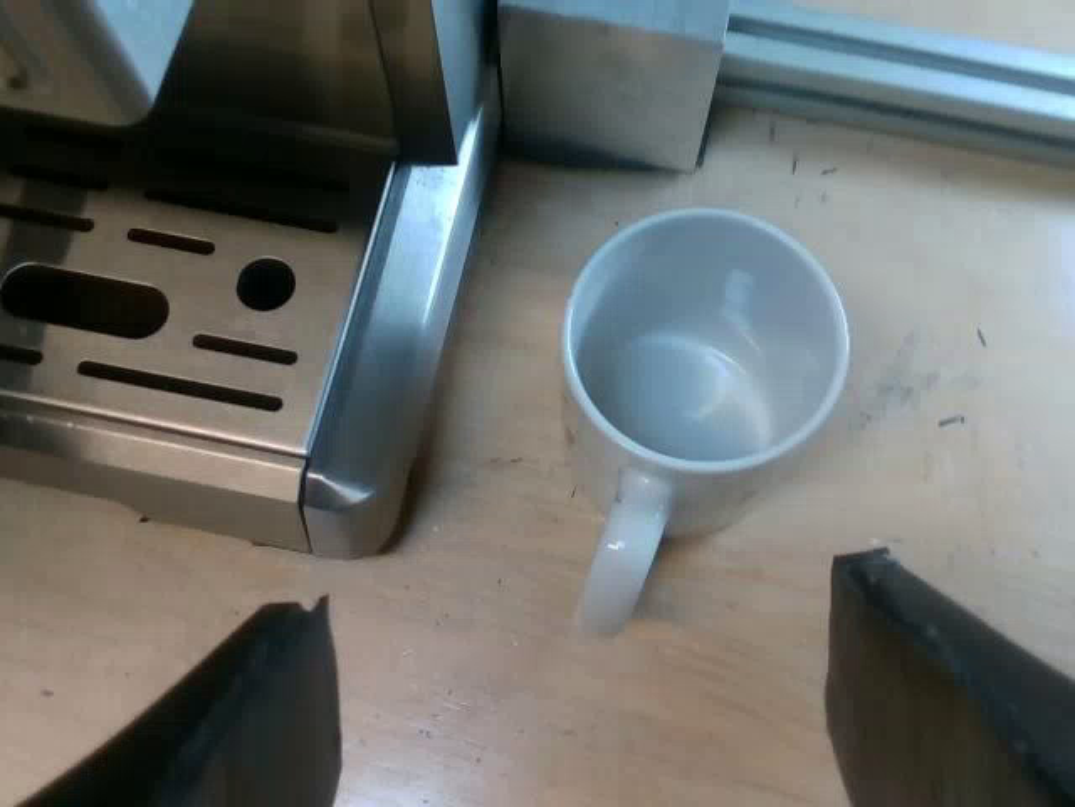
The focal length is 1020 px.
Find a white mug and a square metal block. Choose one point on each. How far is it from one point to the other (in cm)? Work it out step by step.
White mug: at (706, 362), depth: about 37.4 cm
Square metal block: at (613, 74), depth: about 36.1 cm
Gap across the image: about 10.6 cm
Depth gap = 37.4 - 36.1 = 1.3 cm
Total distance = sqrt(gap across the image^2 + depth gap^2) = sqrt(10.6^2 + 1.3^2) = 10.7 cm
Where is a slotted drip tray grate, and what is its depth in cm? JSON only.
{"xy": [152, 310], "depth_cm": 33.8}
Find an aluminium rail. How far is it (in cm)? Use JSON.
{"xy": [907, 68], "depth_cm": 39.3}
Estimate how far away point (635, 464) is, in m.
0.285
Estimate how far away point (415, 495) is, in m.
0.371
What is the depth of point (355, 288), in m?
0.333
